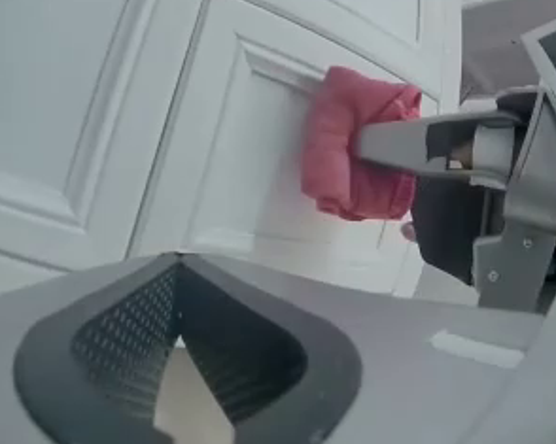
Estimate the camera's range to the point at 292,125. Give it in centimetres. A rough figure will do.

21

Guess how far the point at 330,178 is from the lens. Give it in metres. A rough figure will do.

0.20

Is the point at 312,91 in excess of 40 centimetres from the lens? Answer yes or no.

No

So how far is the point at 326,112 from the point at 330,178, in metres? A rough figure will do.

0.05

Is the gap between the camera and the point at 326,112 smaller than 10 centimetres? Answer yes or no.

No

